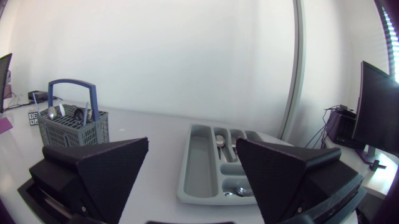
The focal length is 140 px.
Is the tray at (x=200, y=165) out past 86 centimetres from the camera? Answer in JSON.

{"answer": false}

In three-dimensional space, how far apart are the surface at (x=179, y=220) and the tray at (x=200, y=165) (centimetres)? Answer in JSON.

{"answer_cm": 20}

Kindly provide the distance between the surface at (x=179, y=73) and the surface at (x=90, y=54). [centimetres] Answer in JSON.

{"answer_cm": 62}

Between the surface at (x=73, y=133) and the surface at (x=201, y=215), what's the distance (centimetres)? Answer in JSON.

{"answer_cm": 32}

